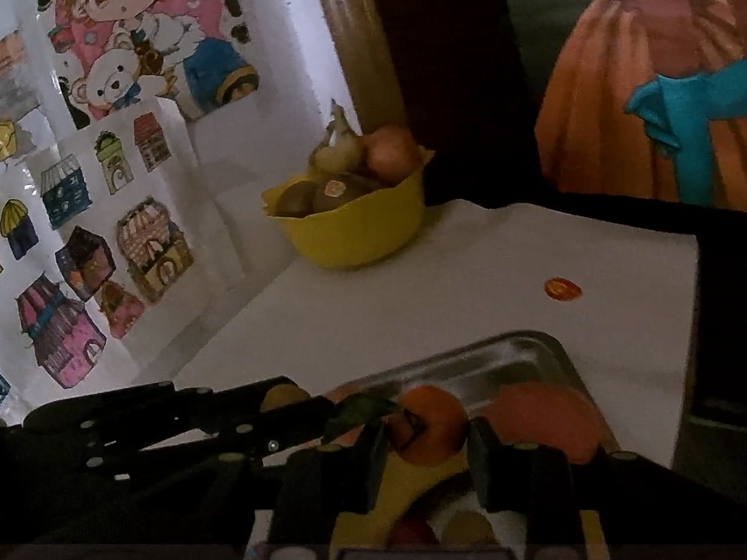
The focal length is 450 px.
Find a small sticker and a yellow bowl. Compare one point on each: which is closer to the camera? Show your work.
Small sticker: at (560, 289), depth ≈ 41.1 cm
Yellow bowl: at (372, 226), depth ≈ 47.2 cm
Comparison: 41.1 < 47.2
Answer: small sticker
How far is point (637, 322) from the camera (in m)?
0.352
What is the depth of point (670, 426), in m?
0.262
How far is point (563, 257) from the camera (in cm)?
45.1
